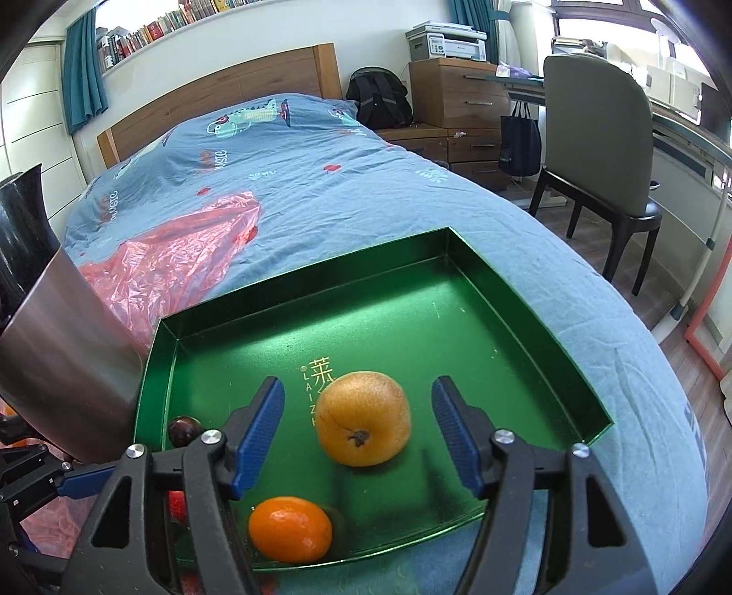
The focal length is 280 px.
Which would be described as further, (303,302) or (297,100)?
(297,100)

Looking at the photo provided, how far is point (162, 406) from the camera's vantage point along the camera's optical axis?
186mm

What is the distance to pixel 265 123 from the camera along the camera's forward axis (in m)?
0.95

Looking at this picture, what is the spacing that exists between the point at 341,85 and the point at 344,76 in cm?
6.6

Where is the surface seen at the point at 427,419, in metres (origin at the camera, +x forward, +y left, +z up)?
(0.162, -0.044, -0.070)

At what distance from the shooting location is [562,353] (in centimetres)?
14.0

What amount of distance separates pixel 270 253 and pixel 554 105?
37.40 inches

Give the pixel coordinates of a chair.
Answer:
[600, 151]

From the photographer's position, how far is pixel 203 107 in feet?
3.67

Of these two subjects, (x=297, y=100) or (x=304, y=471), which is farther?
(x=297, y=100)

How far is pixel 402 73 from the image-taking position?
4.196 ft

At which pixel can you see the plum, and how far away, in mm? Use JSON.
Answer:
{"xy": [184, 430], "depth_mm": 152}

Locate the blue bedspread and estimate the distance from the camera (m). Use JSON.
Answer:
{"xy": [320, 174], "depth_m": 0.548}

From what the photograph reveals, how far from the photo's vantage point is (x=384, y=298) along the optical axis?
242mm

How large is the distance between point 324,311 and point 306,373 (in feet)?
0.20

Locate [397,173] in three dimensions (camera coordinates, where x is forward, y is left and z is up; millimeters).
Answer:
(491, -76, 255)

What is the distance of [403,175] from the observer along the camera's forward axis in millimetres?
482

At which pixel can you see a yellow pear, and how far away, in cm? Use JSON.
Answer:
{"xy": [364, 418], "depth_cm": 12.3}

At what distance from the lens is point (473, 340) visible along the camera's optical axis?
19.7cm

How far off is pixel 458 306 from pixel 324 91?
161.3 centimetres

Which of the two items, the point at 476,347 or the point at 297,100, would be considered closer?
the point at 476,347
